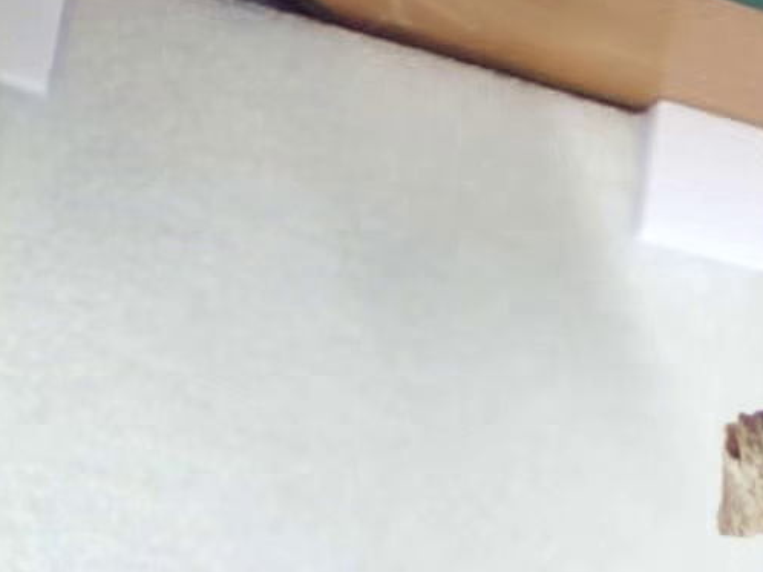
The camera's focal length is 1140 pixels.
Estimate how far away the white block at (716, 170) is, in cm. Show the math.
True size: about 6.6 cm
Endpoints: (696, 255), (729, 118)
Size in pixels = sqrt((729 - 696)^2 + (255 - 118)^2) = 141 px
Distance from the camera = focal length * true size / size in pixels = 1140 * 6.6 / 141 = 53.4 cm
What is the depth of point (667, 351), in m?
0.552
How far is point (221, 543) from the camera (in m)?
0.483
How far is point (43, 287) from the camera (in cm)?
45.8
